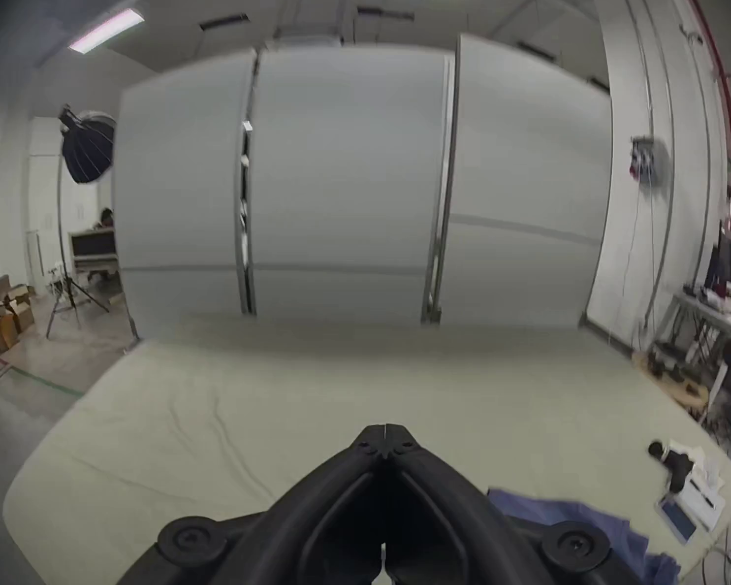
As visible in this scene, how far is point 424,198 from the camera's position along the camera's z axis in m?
1.359

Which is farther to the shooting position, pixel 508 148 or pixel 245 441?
pixel 508 148

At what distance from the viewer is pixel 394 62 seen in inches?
44.46

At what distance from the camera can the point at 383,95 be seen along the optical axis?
119.2cm

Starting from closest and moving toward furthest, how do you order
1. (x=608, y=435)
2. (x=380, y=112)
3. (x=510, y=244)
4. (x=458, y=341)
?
(x=608, y=435), (x=458, y=341), (x=380, y=112), (x=510, y=244)

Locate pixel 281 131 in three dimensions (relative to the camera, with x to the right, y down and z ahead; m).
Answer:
(-0.433, -0.813, 1.232)

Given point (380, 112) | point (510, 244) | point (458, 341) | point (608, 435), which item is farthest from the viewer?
point (510, 244)

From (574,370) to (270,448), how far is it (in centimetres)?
98.1

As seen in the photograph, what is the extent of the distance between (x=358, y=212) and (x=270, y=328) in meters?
0.719

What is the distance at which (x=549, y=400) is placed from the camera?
645 millimetres

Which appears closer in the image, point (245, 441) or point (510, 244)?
point (245, 441)

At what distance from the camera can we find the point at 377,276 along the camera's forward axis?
1.484 m

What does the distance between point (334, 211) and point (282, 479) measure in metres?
1.200

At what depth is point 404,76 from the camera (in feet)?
3.789

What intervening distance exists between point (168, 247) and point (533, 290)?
2209 millimetres

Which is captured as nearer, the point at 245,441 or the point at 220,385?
the point at 245,441

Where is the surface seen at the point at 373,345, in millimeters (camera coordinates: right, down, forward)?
(26, 182, 948)

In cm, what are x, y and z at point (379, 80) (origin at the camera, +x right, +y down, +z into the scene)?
(4.9, -108.0, 116.4)

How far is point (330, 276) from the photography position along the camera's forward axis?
4.835 ft

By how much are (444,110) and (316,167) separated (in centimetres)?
72.2

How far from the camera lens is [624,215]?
1637 millimetres

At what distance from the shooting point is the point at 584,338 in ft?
3.354

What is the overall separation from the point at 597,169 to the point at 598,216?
0.322 m
